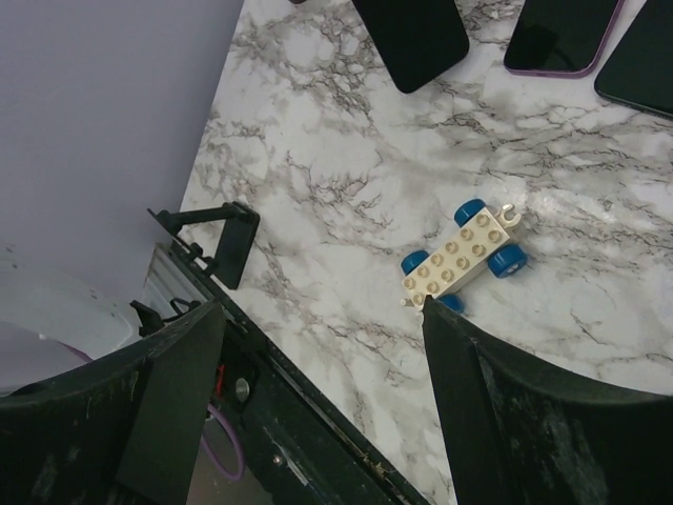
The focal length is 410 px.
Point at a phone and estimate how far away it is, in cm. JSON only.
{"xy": [559, 37], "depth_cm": 30.4}
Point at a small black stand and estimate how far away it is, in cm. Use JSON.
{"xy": [237, 237], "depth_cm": 57.7}
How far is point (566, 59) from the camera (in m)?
0.300
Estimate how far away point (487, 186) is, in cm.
34.0
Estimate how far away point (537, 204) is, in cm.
31.1
